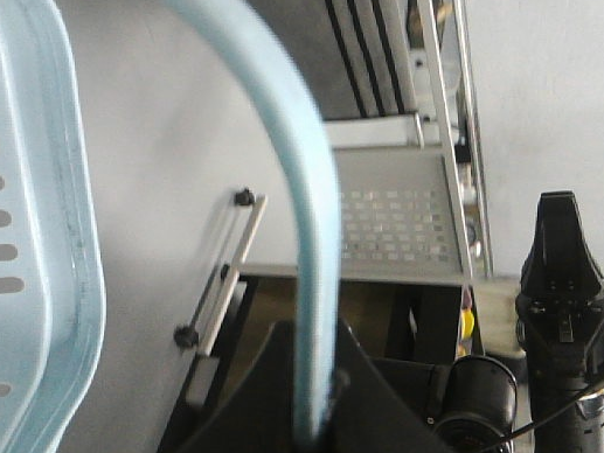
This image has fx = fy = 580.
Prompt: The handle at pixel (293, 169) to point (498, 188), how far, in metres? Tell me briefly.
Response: Just about 1.165 metres.

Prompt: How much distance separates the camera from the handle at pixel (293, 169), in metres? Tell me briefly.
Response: About 0.082 metres.

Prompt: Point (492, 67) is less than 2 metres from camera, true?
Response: yes

